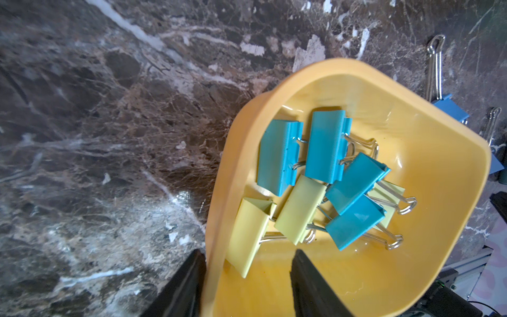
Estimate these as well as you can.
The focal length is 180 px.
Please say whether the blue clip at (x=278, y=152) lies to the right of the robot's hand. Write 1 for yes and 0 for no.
1
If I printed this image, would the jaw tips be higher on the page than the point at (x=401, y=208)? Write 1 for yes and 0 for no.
0.
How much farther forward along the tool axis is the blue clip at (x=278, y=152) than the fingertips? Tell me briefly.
5.2 centimetres.
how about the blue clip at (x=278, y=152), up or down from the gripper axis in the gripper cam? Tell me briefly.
Nudge it up.
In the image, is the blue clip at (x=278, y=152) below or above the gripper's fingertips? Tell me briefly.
In the image, the blue clip at (x=278, y=152) is above the gripper's fingertips.
